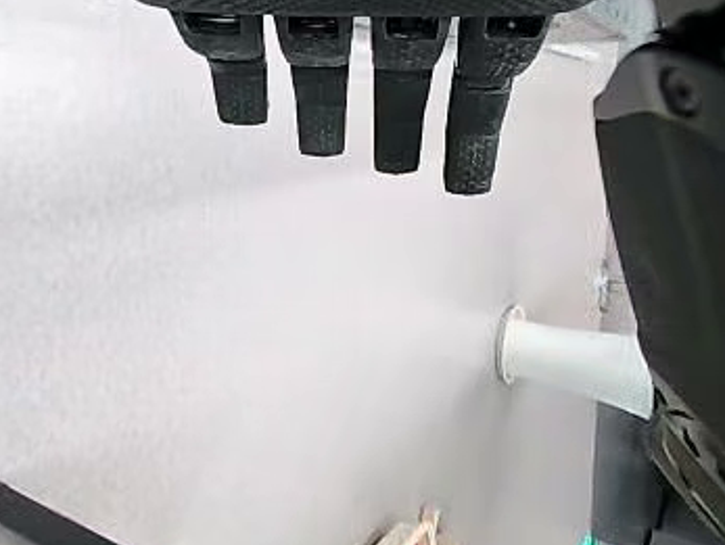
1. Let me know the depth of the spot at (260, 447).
I'd estimate 40.7 inches.
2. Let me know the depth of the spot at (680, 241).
I'd estimate 2.7 inches.
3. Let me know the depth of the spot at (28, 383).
I'd estimate 26.4 inches.
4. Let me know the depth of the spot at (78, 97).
I'd estimate 26.3 inches.
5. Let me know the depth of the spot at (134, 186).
I'd estimate 29.6 inches.
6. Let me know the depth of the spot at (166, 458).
I'd estimate 34.0 inches.
